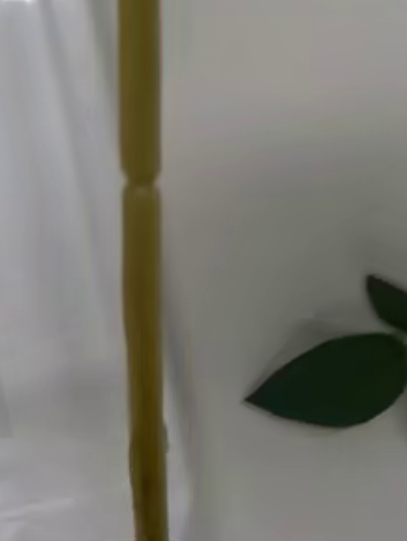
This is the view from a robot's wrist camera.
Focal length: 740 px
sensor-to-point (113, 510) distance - 33.0 centimeters
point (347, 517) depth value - 35.3 centimeters
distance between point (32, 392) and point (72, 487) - 4.5 centimeters
